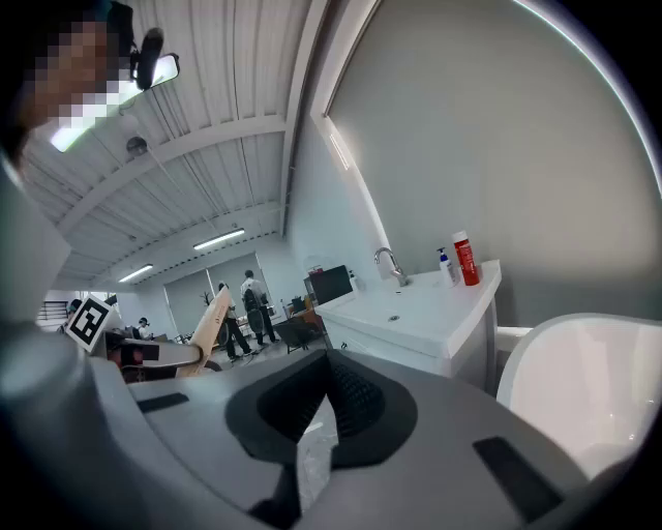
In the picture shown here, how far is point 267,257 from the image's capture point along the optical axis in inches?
152.64

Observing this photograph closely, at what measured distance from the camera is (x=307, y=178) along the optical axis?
6.074ft

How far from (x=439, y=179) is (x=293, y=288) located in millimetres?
3698

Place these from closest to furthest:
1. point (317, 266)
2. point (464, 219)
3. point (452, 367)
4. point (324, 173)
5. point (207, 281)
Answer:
1. point (452, 367)
2. point (464, 219)
3. point (324, 173)
4. point (317, 266)
5. point (207, 281)

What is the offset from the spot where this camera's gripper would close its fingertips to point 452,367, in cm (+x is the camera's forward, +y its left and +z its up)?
(17.0, -29.8, -18.2)

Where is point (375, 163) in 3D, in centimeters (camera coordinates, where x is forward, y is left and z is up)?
(103.7, -35.4, 81.4)

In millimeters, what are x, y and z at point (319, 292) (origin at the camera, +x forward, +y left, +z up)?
(1544, 106, -234)

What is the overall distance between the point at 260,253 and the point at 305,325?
2.845 m

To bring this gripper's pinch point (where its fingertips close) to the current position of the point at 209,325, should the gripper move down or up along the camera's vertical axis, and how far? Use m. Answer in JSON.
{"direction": "down", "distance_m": 0.024}

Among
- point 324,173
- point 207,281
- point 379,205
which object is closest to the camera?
point 379,205

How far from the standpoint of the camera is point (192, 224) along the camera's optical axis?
2536 mm

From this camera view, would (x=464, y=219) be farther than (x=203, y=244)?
No

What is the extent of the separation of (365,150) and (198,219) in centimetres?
325.6

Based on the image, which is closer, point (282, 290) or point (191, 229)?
point (191, 229)

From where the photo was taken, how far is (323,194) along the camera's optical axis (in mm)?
1616

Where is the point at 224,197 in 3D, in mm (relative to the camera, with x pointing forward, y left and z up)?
(2317, 1852, 1273)

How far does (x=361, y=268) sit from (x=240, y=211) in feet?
9.469

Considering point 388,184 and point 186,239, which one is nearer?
point 388,184

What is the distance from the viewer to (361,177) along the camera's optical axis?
123.5cm

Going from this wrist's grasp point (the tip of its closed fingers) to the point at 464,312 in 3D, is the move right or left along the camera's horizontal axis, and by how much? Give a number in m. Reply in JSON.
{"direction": "right", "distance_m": 0.392}

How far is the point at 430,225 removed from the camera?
2.738 ft

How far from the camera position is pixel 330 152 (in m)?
1.220

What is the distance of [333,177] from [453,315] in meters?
1.402

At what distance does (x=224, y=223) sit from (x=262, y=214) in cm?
81.4

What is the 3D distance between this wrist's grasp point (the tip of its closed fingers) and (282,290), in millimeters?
3946

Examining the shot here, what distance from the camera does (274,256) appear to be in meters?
3.937

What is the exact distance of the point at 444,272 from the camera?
0.597m
